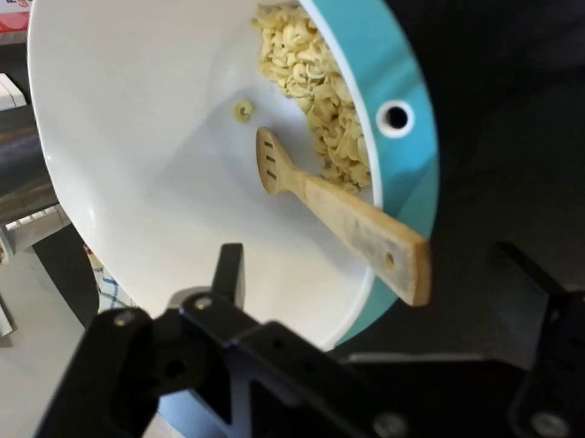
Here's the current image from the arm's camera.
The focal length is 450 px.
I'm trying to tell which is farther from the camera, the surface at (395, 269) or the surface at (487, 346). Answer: The surface at (487, 346)
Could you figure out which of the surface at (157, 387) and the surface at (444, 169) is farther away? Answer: The surface at (444, 169)
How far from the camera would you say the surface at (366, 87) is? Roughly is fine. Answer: 181 mm
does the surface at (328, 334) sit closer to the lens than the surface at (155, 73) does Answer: Yes
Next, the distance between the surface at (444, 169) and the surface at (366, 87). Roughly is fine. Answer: 182 mm
